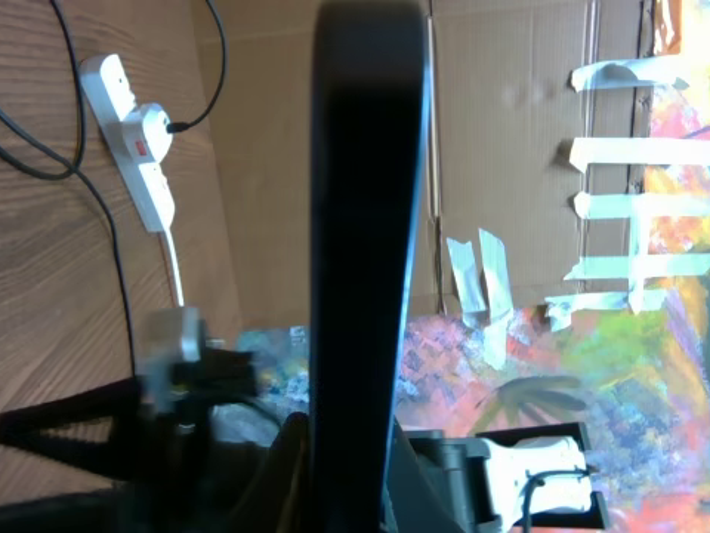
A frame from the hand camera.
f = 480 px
Depth to pixel (116, 256), please. Answer: 48.8 cm
Is pixel (25, 82) in excess of 20 cm from the lens? Answer: yep
Need depth of pixel (518, 67) from the camera. Answer: 93.1 cm
what depth is pixel (215, 453) at Answer: 24.4 cm
From the viewpoint of this shot, is pixel (482, 367) under 300 cm away? Answer: yep
